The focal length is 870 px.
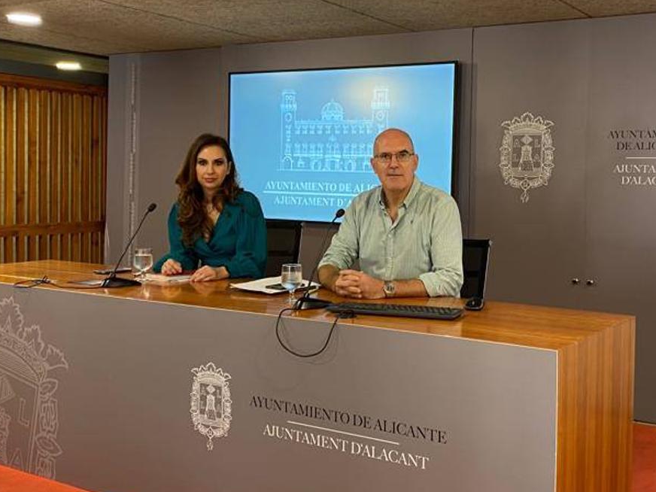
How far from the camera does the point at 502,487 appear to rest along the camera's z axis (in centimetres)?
241

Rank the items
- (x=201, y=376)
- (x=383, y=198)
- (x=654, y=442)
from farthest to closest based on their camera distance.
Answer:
(x=654, y=442), (x=383, y=198), (x=201, y=376)

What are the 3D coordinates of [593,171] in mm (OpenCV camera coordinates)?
(1572, -444, 5183)

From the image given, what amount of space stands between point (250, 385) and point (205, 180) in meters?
1.34

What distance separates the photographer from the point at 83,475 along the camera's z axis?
3.33 metres

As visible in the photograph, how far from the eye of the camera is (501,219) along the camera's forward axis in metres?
5.47

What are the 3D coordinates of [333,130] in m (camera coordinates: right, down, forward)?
(0.04, -0.79, 5.94)

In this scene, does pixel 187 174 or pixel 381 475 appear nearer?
pixel 381 475

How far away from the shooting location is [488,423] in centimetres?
242

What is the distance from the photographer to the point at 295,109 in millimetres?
6098

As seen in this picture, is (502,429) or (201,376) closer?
(502,429)

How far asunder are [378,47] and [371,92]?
1.02 feet

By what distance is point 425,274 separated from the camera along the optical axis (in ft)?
10.5

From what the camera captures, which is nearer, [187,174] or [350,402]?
[350,402]

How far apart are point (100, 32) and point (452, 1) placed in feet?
8.26

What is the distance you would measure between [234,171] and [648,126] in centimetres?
249

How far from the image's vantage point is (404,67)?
5677 millimetres

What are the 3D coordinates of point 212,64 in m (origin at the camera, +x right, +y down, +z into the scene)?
(-0.87, -1.37, 6.48)

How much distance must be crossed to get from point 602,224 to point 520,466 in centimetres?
309

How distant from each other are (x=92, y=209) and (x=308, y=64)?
250cm

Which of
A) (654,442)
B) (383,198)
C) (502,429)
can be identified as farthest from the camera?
(654,442)

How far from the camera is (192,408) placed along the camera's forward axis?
2.99 m

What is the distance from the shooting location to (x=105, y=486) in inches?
129
